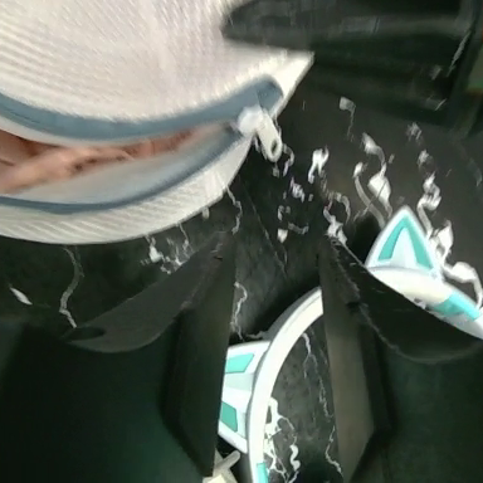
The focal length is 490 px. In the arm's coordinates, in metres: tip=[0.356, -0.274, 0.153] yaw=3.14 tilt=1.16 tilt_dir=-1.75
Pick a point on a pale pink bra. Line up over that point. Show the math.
Pale pink bra: pixel (19, 162)
Where the gripper would land: (184, 278)
Gap right in the picture ≈ -0.078 m
Gap up in the picture ≈ 0.029 m
Picture right, in the arm's axes = (cos(yaw), sin(yaw)) = (cos(3.14), sin(3.14)) = (-1.000, 0.002)
Picture up, in the arm's axes = (-sin(yaw), cos(yaw)) = (-0.002, -1.000)
Move = gap right · picture right + gap up · picture up = -0.078 · (-1.000, 0.002) + 0.029 · (-0.002, -1.000) = (0.078, -0.029) m
Goal = tip + move = (0.356, -0.274) + (0.078, -0.029) = (0.434, -0.303) m
Distance to move = √(0.078² + (-0.029)²) = 0.083 m
Already lined up (within 0.02 m)? 0.083 ≥ 0.02, so no
